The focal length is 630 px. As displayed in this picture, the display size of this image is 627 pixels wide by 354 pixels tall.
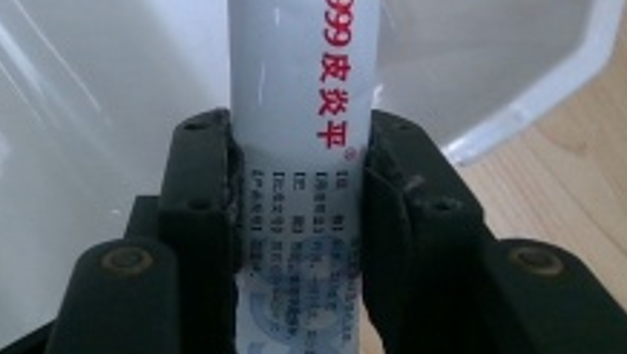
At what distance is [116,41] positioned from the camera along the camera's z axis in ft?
0.813

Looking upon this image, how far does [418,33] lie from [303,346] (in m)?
0.191

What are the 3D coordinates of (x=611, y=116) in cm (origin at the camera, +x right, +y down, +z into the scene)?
(12.9, -2.7, 28.8)

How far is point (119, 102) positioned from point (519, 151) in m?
0.174

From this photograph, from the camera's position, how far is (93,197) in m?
0.259

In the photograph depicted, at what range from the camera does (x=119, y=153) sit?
25.6cm

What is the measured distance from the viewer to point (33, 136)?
0.250 metres

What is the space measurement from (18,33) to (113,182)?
73 millimetres

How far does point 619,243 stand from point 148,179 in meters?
0.213

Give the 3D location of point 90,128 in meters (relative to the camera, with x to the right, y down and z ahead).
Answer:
(-0.093, -0.020, 0.253)

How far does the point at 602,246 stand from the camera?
30.0 cm

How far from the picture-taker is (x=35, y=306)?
0.266 metres

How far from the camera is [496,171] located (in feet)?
0.937

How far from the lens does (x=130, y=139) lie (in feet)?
0.839

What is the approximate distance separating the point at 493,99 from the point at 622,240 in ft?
0.521

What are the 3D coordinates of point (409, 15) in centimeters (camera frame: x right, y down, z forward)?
(3.9, -6.7, 26.1)

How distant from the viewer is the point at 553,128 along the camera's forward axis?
0.935 feet

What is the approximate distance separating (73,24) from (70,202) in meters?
0.075
